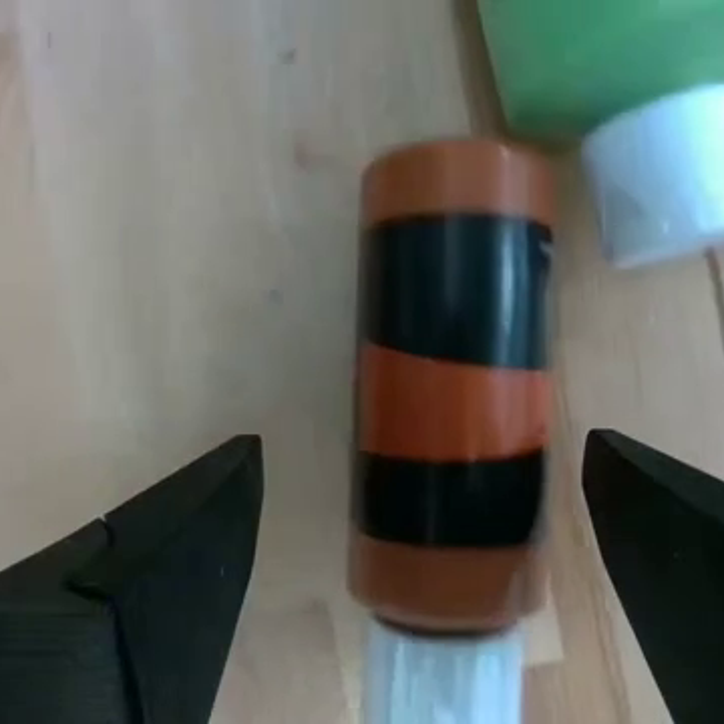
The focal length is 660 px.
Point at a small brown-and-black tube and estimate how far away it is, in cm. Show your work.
Position in the image: (457, 194)
Endpoints: (445, 632), (462, 140)
Span in the image = √((462 − 445)² + (632 − 140)²) = 492 px
Real span ≈ 7.7 cm
Depth = focal length × real span / span in the image = 660 × 7.7 / 492 = 10.3 cm
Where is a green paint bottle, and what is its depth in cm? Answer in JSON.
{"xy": [624, 71], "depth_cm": 9.8}
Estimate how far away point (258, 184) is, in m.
0.14
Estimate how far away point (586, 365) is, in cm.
13.5
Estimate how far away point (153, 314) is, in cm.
13.5
